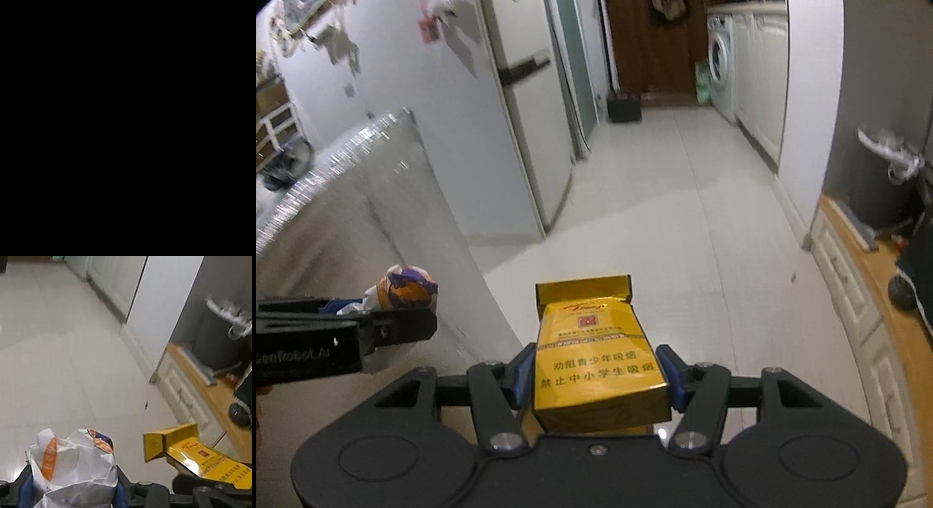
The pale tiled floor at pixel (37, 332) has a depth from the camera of 1.460 metres.
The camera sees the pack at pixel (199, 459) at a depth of 0.203 metres.
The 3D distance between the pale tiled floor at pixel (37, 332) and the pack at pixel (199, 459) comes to 1.418 metres.
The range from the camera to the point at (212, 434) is 1.039 metres.
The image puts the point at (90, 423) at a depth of 1.079 metres.
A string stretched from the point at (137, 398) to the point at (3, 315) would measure 0.969 metres.
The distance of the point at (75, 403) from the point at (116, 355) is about 0.476 metres.
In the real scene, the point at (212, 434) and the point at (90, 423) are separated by 0.501 metres, point to point.
